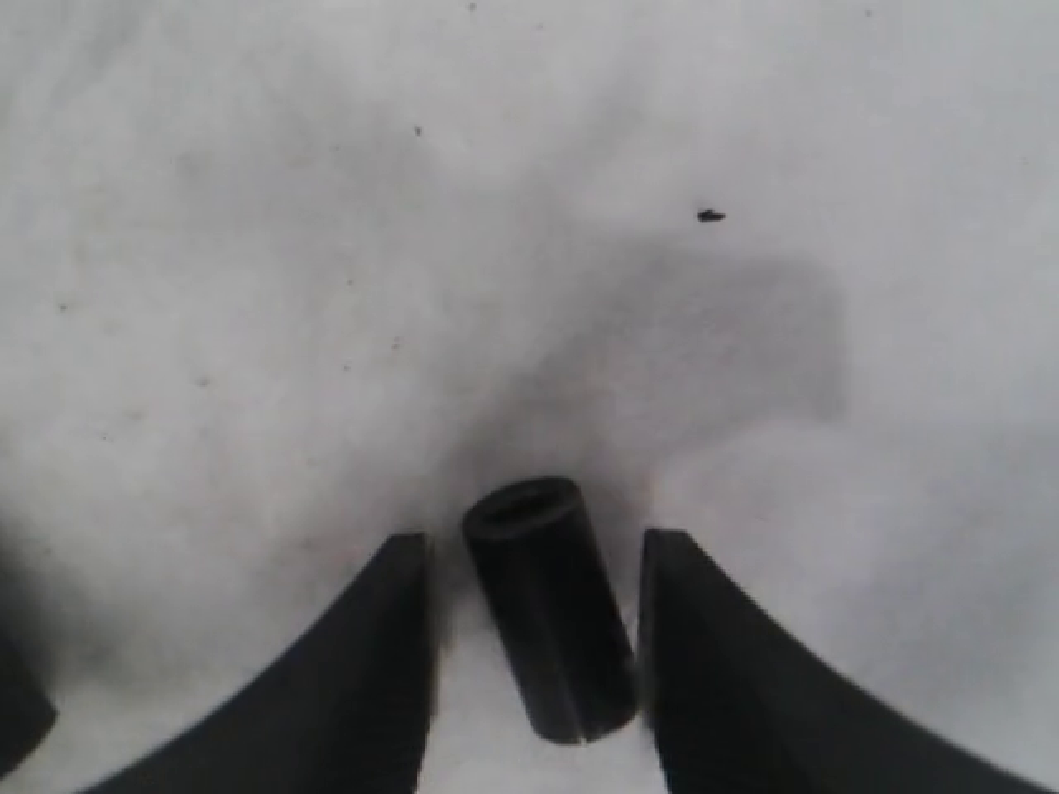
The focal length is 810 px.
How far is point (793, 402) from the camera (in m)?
0.14
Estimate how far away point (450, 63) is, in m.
0.12
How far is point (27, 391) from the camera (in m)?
0.11
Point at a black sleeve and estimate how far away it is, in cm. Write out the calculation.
Location: (550, 611)
Edges: (511, 485), (602, 737)
Apparent size = √((602 - 511)² + (737 - 485)²) = 268 px
Physical size ≈ 3.8 cm
Depth = focal length × physical size / apparent size = 810 × 3.8 / 268 = 11.5 cm
